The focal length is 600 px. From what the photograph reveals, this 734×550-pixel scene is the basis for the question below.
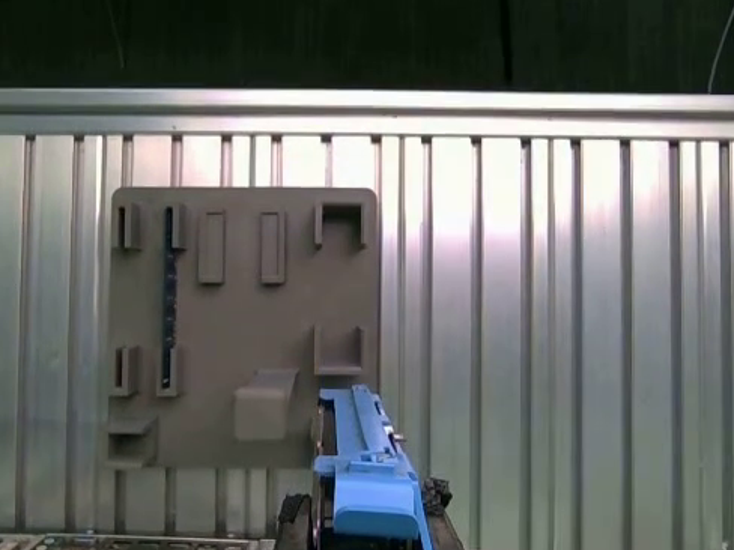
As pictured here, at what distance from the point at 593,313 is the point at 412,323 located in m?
0.143

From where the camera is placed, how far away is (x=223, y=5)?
124.8 cm

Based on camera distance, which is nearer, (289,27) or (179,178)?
(179,178)

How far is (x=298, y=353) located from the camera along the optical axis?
45.5cm

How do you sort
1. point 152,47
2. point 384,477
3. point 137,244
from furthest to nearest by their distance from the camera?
point 152,47 → point 137,244 → point 384,477

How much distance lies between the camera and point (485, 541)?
0.471m

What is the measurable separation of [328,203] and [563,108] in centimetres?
20.6

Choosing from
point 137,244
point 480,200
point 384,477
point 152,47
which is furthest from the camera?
point 152,47

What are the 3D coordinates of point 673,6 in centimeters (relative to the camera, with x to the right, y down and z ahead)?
(66.6, -58.6, 132.9)

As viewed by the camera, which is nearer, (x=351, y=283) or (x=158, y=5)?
(x=351, y=283)

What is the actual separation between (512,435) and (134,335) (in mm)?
303

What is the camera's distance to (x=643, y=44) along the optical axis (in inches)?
51.84

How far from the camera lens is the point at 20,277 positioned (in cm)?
45.0

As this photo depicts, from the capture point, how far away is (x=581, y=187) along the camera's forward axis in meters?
0.483

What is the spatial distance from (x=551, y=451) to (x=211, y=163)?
0.350 meters

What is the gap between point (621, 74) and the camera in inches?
51.49

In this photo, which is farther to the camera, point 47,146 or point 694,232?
point 694,232

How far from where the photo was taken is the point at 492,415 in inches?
18.66

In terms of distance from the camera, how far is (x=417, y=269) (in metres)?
0.472

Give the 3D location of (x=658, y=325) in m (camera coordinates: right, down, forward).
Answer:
(0.229, 0.040, 0.485)

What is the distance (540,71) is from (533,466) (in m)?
1.034

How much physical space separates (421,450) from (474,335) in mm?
98

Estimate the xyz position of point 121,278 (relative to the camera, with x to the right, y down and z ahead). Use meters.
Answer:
(-0.190, 0.003, 0.446)
